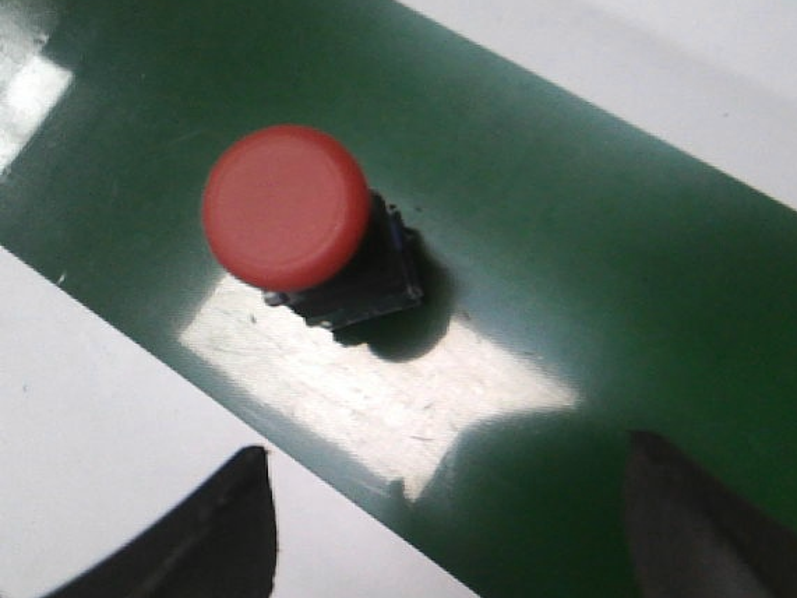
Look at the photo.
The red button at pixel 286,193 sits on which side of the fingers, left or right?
left
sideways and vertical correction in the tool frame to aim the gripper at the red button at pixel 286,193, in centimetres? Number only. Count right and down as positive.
(-2.8, -4.8)
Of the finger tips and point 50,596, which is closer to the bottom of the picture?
point 50,596
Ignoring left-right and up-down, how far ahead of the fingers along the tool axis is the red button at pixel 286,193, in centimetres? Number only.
1.3
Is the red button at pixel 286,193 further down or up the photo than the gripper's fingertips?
up
